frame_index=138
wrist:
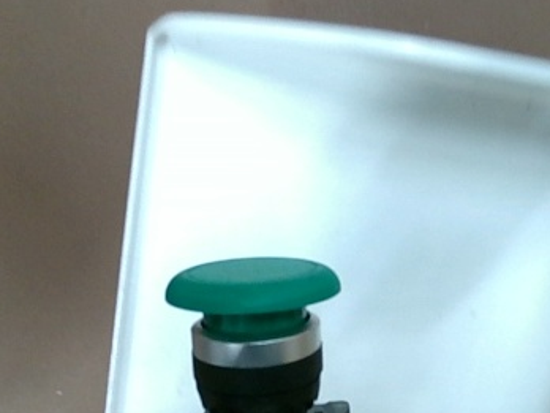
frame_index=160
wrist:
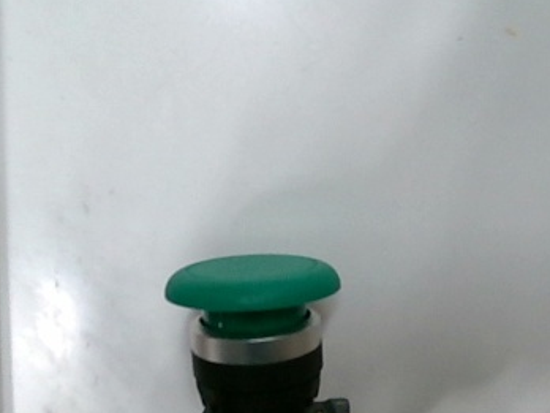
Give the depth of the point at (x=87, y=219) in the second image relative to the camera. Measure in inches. Approx. 6.6 inches.
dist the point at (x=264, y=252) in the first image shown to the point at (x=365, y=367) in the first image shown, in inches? Approx. 2.4 inches.
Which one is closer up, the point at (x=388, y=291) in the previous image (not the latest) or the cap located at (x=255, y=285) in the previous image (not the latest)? The cap located at (x=255, y=285) in the previous image (not the latest).
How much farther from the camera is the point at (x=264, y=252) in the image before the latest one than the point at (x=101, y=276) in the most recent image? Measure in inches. 2.5 inches.
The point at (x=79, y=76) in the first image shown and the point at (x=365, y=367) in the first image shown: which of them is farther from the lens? The point at (x=79, y=76) in the first image shown.
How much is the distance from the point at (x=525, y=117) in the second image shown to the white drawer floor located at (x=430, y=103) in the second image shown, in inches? Approx. 1.0 inches.
